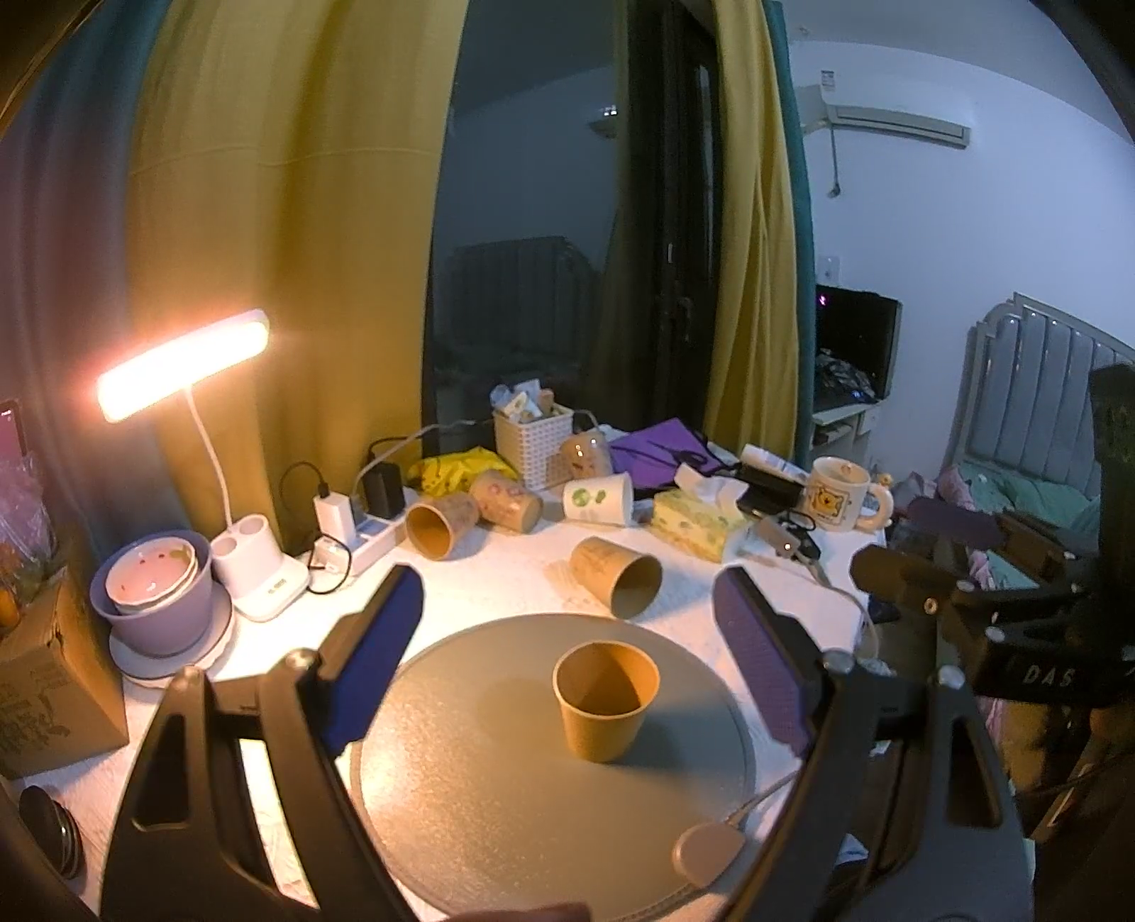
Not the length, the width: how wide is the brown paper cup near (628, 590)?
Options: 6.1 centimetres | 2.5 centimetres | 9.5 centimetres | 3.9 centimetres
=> 6.1 centimetres
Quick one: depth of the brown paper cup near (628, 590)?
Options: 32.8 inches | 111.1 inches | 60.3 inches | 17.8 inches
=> 17.8 inches
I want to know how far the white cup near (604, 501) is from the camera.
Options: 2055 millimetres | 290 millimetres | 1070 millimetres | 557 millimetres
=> 557 millimetres
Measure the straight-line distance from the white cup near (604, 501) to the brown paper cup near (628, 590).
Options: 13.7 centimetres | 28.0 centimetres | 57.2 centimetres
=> 13.7 centimetres
